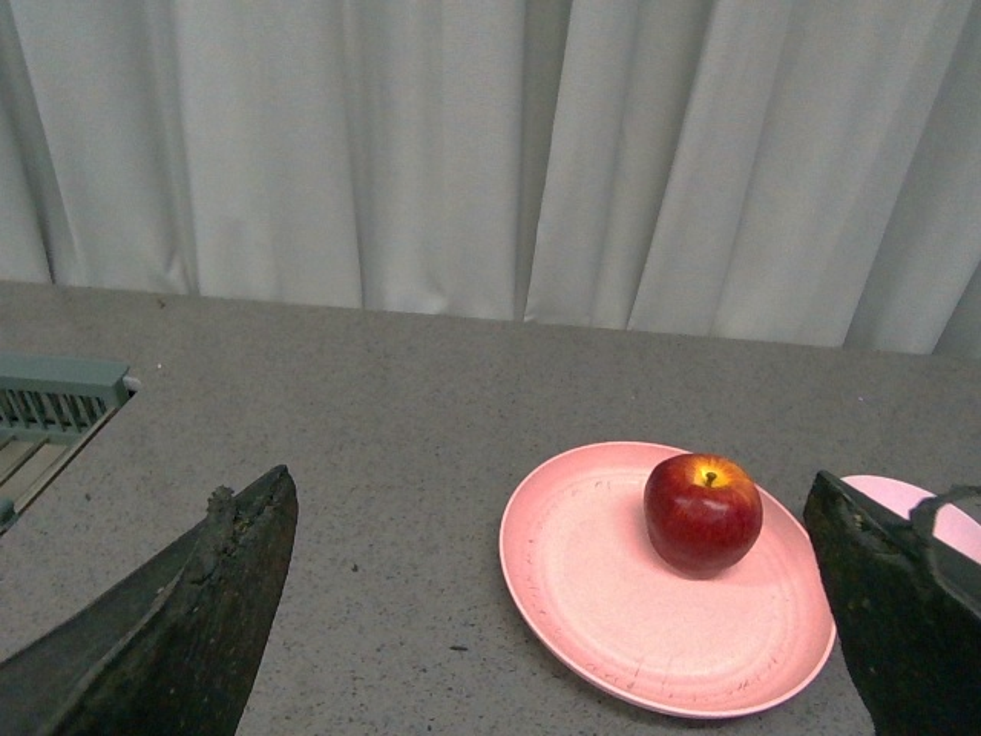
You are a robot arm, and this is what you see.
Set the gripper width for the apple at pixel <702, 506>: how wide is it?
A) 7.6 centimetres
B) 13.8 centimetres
A) 7.6 centimetres
